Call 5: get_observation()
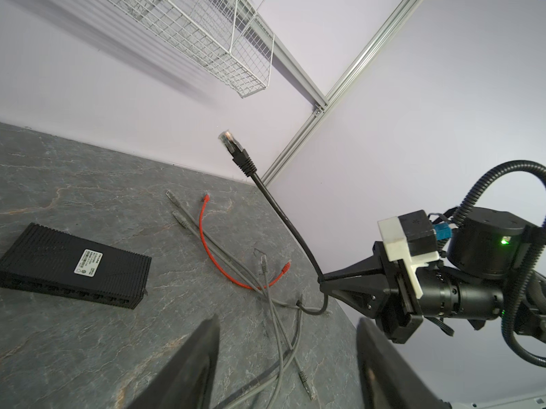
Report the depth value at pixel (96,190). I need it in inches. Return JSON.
{"estimate_in": 16.4}
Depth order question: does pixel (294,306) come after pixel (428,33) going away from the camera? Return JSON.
{"estimate": false}
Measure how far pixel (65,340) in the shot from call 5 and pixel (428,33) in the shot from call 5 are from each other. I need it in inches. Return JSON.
{"estimate_in": 42.2}
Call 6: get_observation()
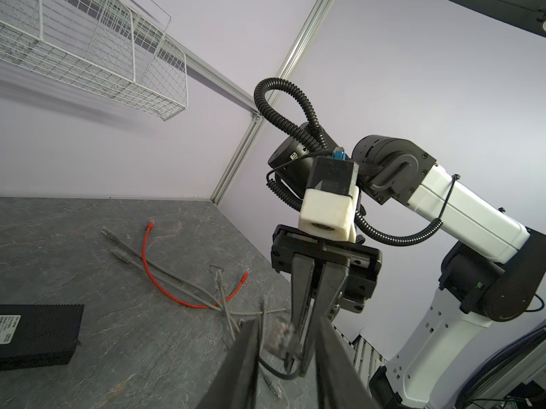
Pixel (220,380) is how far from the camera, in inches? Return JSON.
{"estimate_in": 2.5}
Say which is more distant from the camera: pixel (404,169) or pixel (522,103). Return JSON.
{"estimate": "pixel (522,103)"}
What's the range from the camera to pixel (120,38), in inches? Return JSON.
{"estimate_in": 18.2}
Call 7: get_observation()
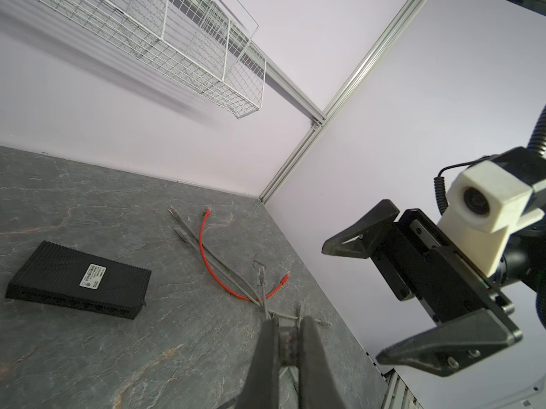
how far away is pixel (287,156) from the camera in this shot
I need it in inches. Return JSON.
{"estimate_in": 37.3}
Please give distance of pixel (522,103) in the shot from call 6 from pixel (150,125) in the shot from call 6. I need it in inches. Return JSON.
{"estimate_in": 38.6}
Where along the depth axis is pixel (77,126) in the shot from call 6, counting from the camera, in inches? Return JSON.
{"estimate_in": 19.9}
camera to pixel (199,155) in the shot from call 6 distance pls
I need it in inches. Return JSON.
{"estimate_in": 31.7}
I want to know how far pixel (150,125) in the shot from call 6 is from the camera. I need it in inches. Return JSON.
{"estimate_in": 24.4}
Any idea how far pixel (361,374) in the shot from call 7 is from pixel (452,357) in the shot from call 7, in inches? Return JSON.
{"estimate_in": 20.8}
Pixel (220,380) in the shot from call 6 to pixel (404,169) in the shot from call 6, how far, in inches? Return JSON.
{"estimate_in": 9.8}
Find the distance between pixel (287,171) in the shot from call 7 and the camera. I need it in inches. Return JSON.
{"estimate_in": 37.8}
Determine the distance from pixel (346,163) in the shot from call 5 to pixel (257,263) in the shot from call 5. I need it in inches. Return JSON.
{"estimate_in": 18.7}
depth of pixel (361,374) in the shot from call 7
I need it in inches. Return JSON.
{"estimate_in": 23.0}
